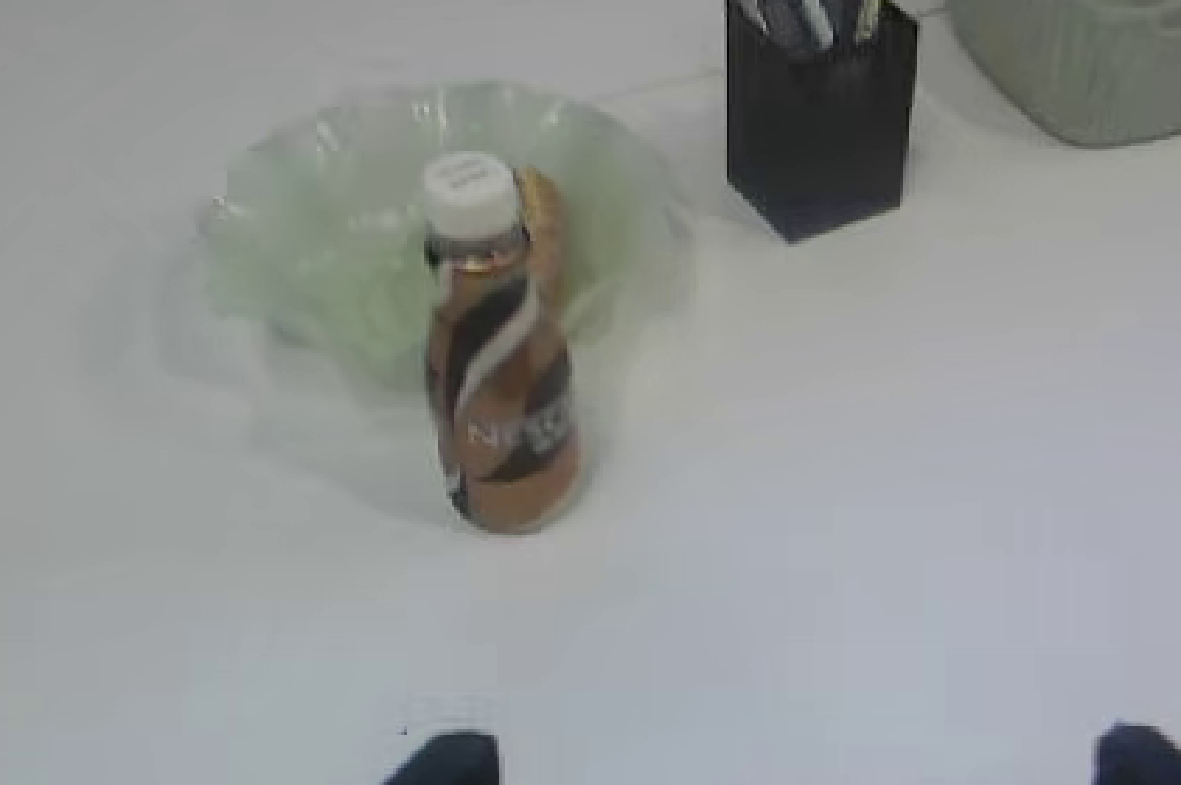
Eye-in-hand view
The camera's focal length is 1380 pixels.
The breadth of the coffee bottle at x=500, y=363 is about 5.1 cm.
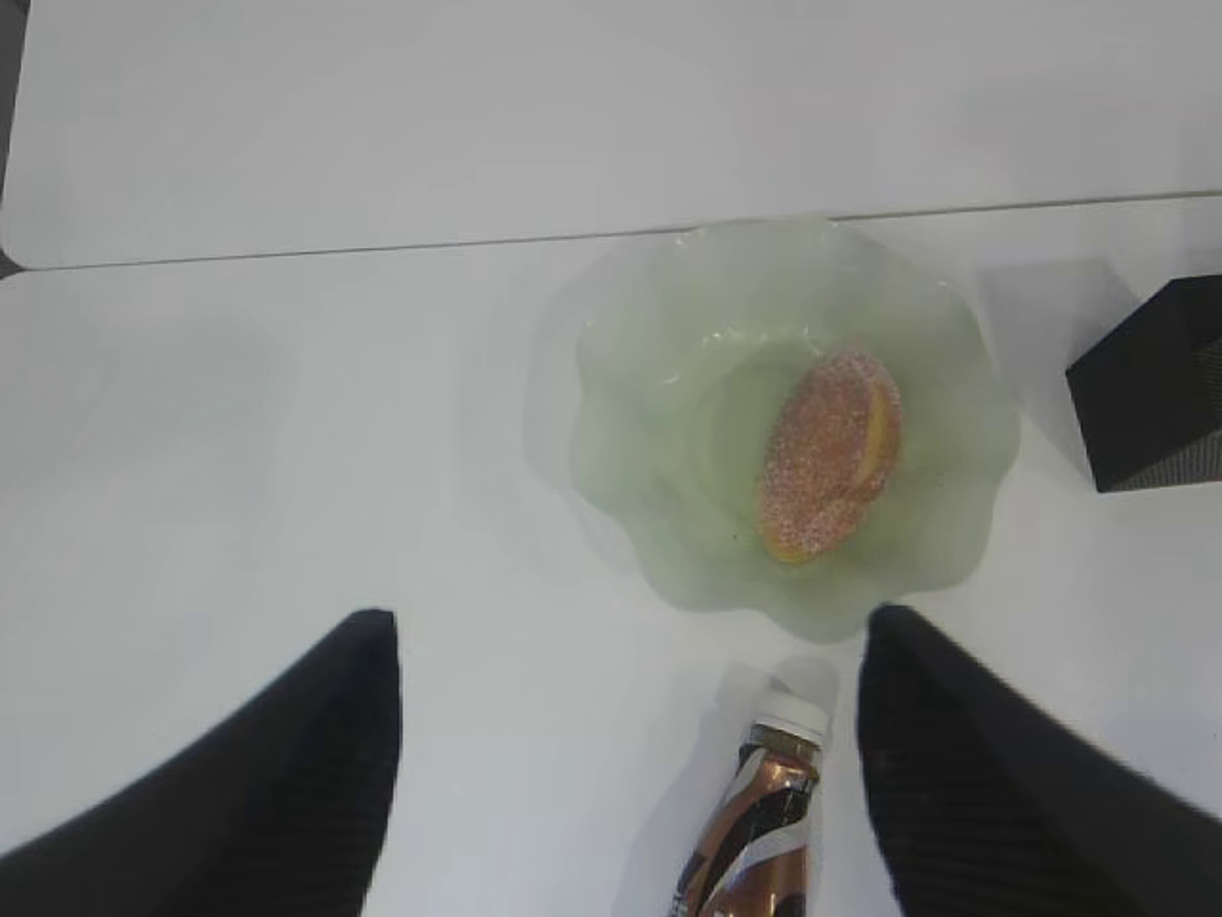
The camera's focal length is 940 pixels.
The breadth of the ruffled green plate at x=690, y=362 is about 21.1 cm.
